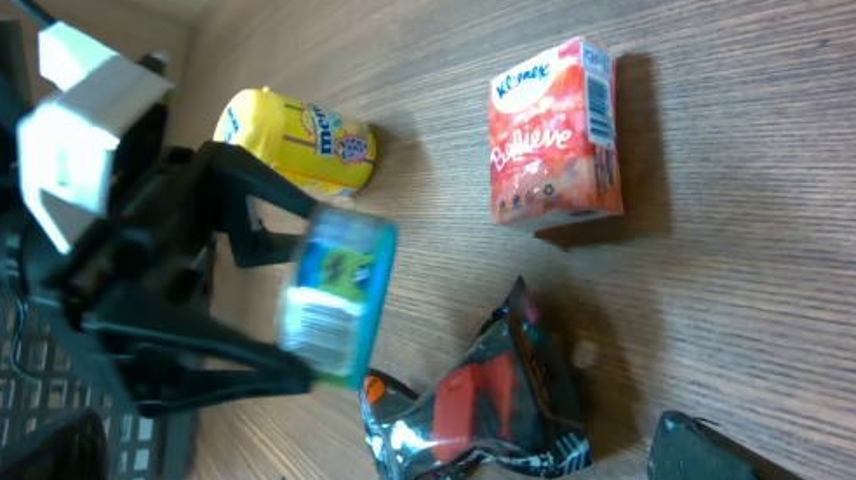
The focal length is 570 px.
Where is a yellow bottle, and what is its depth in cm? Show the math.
Position in the image: (317, 146)
Endpoints: (221, 114), (371, 170)
Size in the image = sqrt((371 - 221)^2 + (170 - 114)^2) = 160 px
Real size: about 10.5 cm
Depth = focal length * real size / size in the image = 570 * 10.5 / 160 = 37.4 cm
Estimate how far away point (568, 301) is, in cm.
24.6
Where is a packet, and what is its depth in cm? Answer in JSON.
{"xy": [498, 414], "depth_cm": 24.6}
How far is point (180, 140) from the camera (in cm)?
90.9
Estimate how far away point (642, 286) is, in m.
0.218
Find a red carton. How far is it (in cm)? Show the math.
Position in the image: (552, 126)
Endpoints: (490, 138), (614, 130)
Size in the image = sqrt((614 - 490)^2 + (138 - 130)^2) = 124 px
Real size: about 5.2 cm
Depth = focal length * real size / size in the image = 570 * 5.2 / 124 = 23.9 cm
